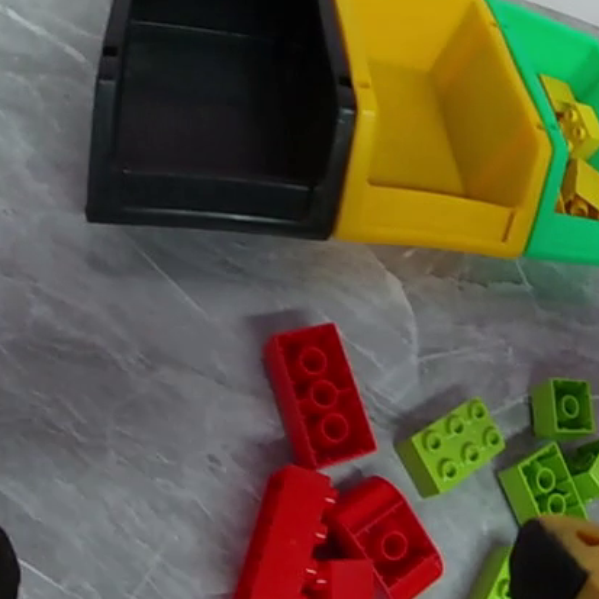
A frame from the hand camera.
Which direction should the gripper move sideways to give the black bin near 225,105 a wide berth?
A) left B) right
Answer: B
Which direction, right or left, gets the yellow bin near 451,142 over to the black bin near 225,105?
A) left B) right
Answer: A
